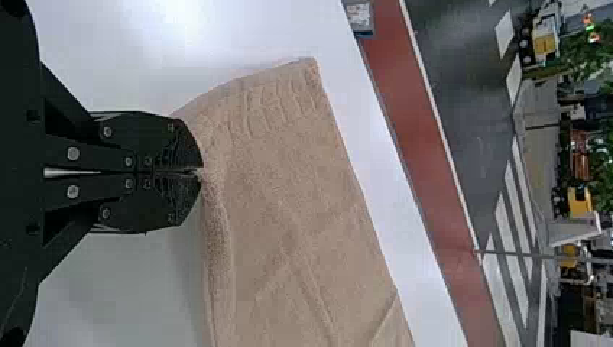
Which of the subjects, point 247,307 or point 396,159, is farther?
point 396,159

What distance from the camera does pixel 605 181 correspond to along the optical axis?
8102mm

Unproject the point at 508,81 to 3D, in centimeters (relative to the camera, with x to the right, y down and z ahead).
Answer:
(380.5, -171.1, 586.1)

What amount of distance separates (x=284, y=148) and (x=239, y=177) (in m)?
0.073

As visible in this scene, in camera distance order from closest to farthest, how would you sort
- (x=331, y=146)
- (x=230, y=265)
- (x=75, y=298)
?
(x=75, y=298), (x=230, y=265), (x=331, y=146)

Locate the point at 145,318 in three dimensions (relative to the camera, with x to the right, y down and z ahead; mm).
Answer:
(-132, 120, 254)

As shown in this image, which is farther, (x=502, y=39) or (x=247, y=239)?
(x=502, y=39)

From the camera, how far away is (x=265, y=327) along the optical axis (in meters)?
0.340

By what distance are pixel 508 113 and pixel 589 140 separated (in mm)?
5682

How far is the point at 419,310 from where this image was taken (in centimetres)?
60.4

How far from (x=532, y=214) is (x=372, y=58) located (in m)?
5.902

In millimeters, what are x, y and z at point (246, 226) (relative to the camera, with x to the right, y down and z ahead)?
(-64, 58, 335)

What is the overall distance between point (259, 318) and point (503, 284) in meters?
4.729

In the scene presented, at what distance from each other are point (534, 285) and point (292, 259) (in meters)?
6.713

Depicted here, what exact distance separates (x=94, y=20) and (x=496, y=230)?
481.7cm

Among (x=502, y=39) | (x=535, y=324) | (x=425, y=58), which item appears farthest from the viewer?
(x=502, y=39)

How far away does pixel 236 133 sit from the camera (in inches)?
13.15

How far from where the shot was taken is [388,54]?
2390mm

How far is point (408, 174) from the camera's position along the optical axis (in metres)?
2.445

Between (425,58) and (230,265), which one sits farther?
(425,58)

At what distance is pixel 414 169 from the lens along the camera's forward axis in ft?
8.283

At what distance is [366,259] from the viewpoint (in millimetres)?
482

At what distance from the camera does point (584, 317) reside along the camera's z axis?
20.912 feet
